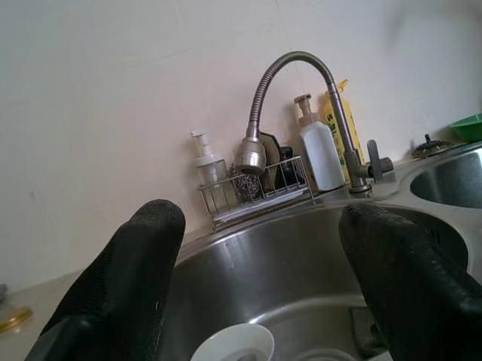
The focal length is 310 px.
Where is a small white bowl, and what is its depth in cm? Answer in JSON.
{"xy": [245, 341], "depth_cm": 43.6}
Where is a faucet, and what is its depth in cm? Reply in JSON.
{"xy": [250, 159], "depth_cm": 37.5}
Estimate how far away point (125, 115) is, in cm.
59.5
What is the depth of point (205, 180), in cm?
59.1
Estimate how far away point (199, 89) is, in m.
0.605
